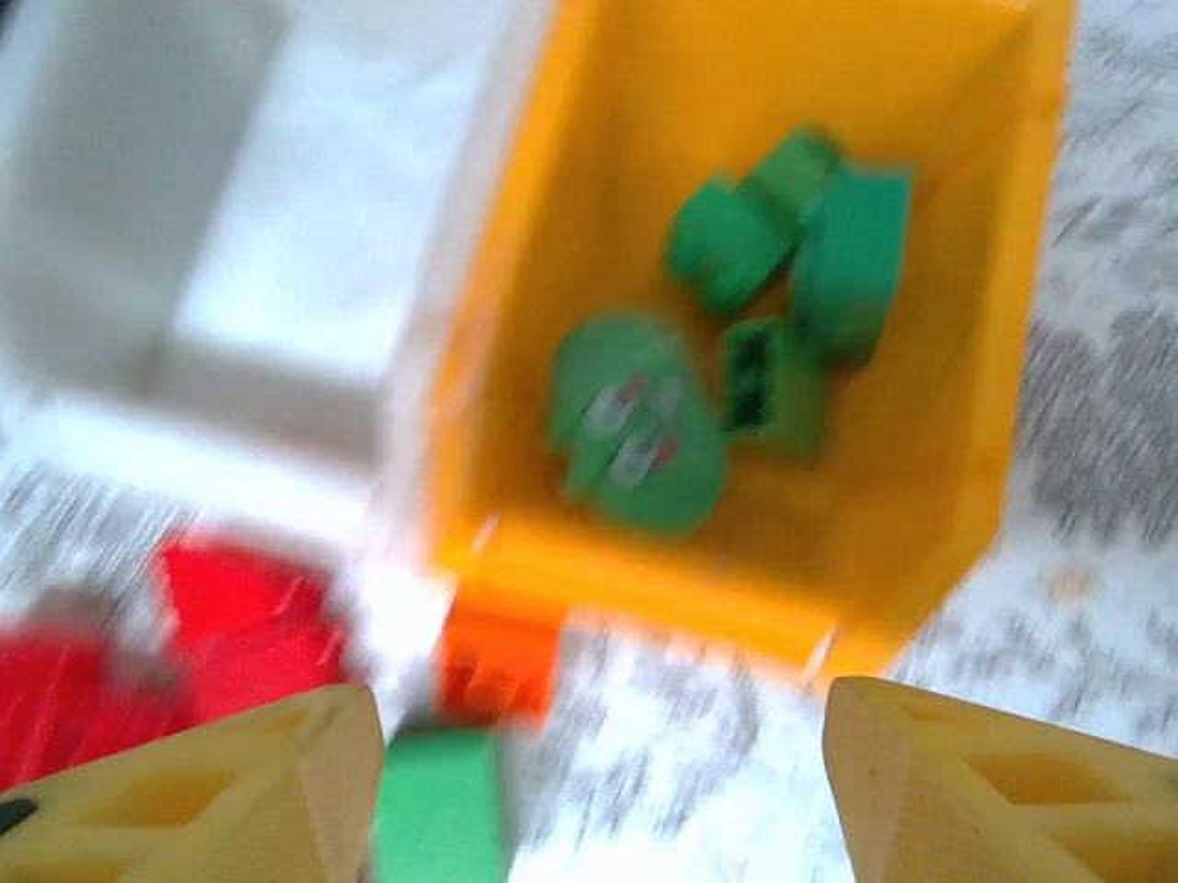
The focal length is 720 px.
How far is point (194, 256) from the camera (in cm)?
22.8
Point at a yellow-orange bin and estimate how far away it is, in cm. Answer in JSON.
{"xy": [656, 92], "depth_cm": 21.9}
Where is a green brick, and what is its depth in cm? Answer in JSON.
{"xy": [770, 372], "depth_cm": 20.5}
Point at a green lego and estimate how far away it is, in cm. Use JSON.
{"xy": [849, 265], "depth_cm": 18.1}
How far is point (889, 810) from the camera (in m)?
0.07
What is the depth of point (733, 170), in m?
0.24
